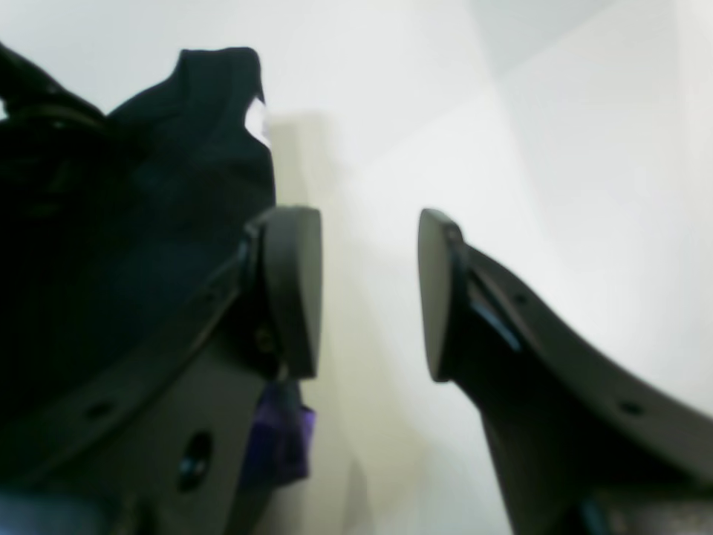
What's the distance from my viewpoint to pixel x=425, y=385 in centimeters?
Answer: 19.4 cm.
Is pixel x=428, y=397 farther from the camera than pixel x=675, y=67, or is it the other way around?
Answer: Pixel x=675, y=67.
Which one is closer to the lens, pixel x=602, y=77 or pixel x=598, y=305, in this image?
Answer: Pixel x=598, y=305.
